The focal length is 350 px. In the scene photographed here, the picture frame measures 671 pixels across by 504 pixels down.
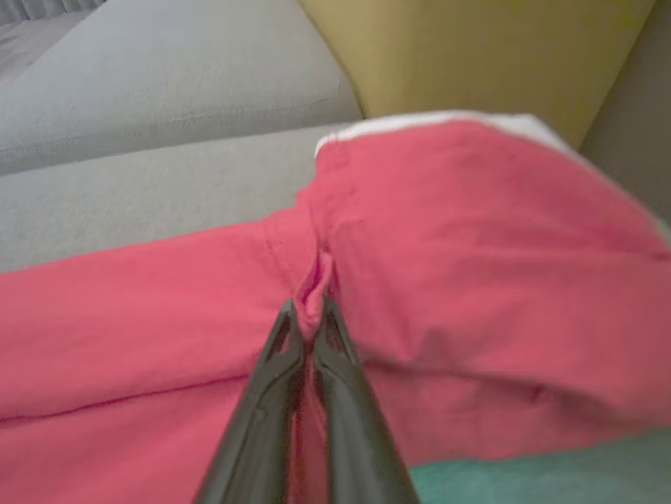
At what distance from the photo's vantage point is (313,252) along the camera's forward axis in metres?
0.146

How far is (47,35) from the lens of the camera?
7.025 feet

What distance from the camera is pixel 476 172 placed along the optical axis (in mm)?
166

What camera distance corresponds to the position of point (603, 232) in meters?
0.157

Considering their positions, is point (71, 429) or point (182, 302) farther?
point (182, 302)

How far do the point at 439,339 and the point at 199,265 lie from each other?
0.316ft

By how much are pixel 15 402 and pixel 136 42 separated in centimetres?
60.4

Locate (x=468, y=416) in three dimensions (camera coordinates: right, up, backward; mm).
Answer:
(45, -56, -118)

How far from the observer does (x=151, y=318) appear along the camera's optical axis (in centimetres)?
12.2

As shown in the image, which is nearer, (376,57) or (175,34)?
(376,57)

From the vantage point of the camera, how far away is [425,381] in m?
0.124

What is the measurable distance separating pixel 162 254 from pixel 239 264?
34 mm

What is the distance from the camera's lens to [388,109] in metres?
0.469

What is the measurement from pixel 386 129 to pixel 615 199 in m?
0.111

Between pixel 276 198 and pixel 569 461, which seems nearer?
pixel 569 461

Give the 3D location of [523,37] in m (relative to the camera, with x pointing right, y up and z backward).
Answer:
(0.198, 0.227, -0.397)

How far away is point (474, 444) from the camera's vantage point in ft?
0.379

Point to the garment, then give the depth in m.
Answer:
(488, 280), 0.132 m
